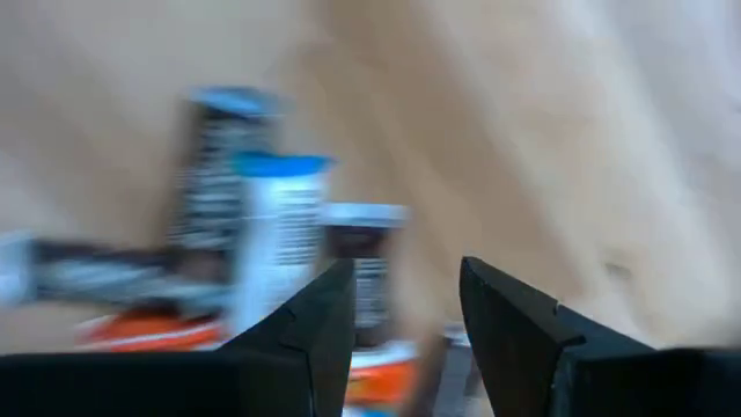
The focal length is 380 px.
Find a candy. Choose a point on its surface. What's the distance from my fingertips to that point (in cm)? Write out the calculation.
Where the fingertips would meet: pixel (414, 272), depth ~ 10.9 cm
Candy: pixel (249, 249), depth ~ 14.5 cm
Ahead = object depth - fingertip depth = 14.5 - 10.9 = 3.6 cm
Right of the fingertips ~ -6.0 cm
Down from the fingertips ~ -0.3 cm
Distance = sqrt(ahead**2 + right**2 + down**2) = sqrt(3.6**2 + (-6.0)**2 + (-0.3)**2) = 7.0 cm
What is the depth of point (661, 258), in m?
0.186
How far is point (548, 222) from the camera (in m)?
0.174
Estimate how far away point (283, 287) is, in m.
0.152
